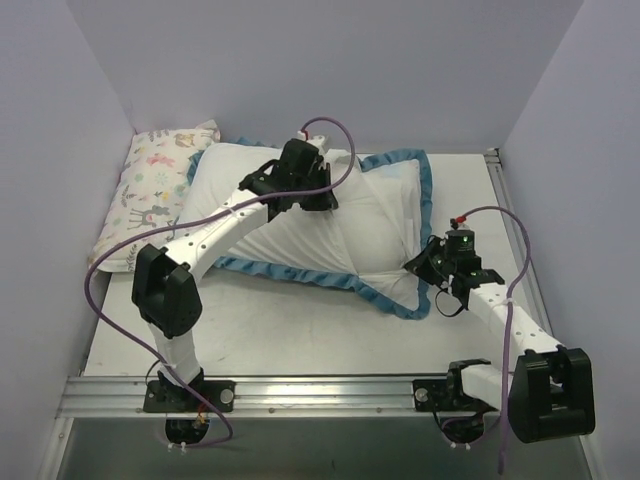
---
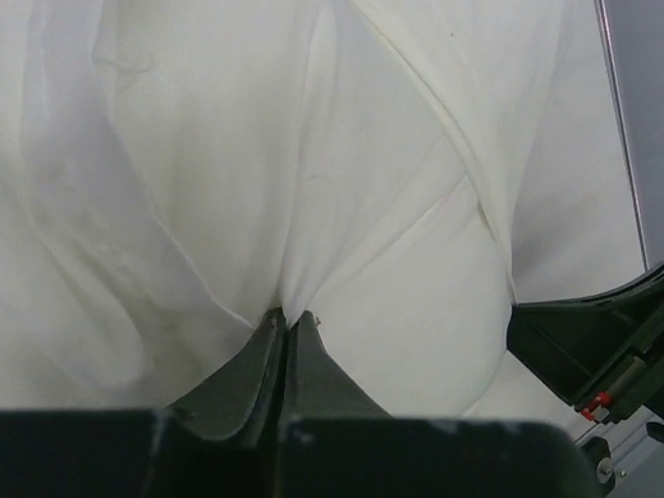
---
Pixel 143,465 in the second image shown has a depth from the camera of 3.2 cm.
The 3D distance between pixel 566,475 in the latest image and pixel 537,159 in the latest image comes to 50.8 cm.
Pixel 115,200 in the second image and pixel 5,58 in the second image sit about 7.8 cm from each other.
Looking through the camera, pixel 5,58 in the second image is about 21.5 cm away.
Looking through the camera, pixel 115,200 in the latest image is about 21.9 cm away.
